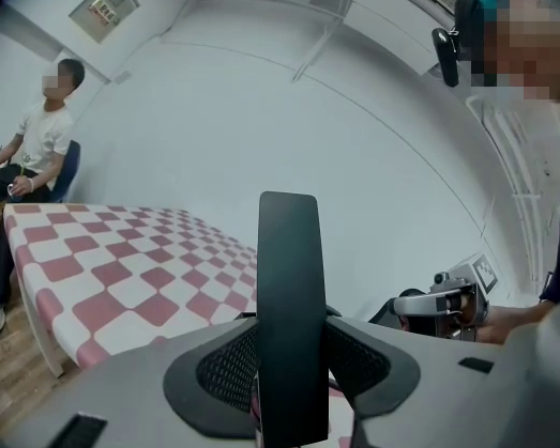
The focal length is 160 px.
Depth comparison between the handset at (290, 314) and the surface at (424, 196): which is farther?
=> the surface at (424, 196)
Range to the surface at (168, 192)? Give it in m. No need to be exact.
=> approximately 1.07m
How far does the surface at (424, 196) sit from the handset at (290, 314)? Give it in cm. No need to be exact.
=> approximately 156cm
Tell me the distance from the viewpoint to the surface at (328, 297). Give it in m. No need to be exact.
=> approximately 1.08m
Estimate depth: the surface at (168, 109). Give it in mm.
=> approximately 1043mm
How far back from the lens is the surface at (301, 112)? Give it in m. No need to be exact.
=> approximately 1.05m
